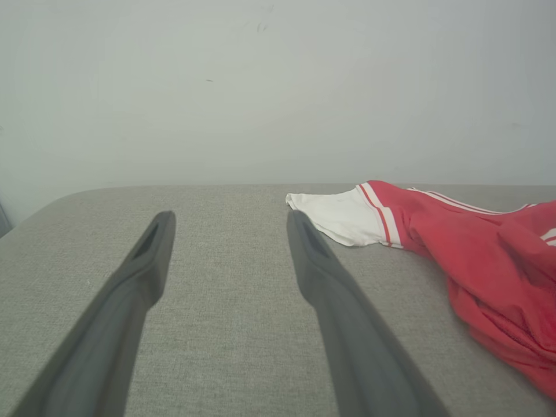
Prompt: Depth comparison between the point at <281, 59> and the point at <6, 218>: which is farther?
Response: point at <6, 218>

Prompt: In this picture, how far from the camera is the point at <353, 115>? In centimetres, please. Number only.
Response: 61.8

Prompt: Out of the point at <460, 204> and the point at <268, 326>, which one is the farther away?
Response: point at <460, 204>

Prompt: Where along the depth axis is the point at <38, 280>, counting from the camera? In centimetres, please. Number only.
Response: 27.1

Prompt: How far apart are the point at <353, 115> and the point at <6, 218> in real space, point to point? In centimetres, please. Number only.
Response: 95.4

